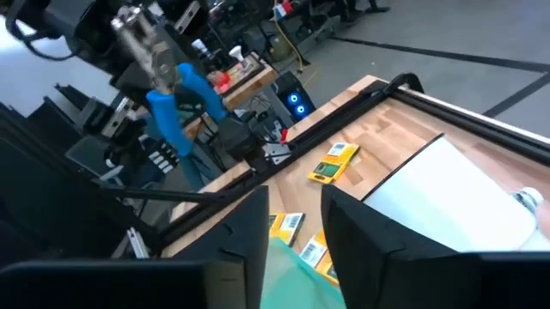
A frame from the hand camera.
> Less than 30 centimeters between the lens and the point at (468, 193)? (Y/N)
Y
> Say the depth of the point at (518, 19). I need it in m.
2.130
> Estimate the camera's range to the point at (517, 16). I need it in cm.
214.9
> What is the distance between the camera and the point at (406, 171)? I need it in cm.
22.5
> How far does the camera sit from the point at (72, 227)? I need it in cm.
76.8
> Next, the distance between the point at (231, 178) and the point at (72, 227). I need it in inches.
18.0
